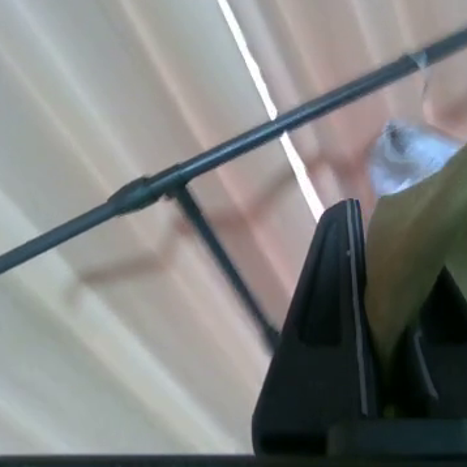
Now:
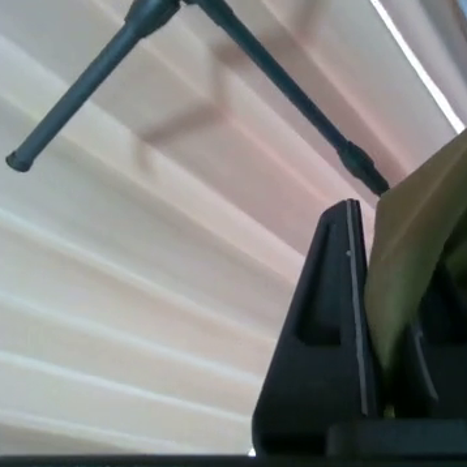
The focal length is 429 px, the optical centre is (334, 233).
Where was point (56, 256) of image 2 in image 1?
out of view
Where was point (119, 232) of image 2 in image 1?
[14, 359]
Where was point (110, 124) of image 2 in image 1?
[53, 259]
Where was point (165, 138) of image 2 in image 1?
[103, 281]
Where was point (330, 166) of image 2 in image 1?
[251, 331]
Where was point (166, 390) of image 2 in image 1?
out of view
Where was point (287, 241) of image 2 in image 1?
[191, 396]
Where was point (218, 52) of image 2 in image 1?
[178, 220]
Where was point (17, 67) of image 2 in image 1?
out of view
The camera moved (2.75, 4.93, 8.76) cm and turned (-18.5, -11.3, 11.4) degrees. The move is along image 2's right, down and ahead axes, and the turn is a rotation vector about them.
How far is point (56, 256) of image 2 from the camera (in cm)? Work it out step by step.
Same point in image 1: out of view, so can't triangulate
Estimated depth ≈ 76.8 cm
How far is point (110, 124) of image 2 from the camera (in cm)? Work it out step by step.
Same point in image 1: (53, 259)
Lens distortion: small
Without the rotation = (53, 259) rotated by (18.5, 11.3, -11.4) degrees = (155, 166)
Shift in x = 155 - 110 = 45 px
Pixels from centre = 155 - 334 = -179 px
Depth = (focal length · move right - pixels from centre · move ahead) / shift = (429 · 2.75 - (-179) · 8.76) / 45 = (1179.75 - (-1568.04)) / 45 = 2747.79 / 45 = 61.1 cm
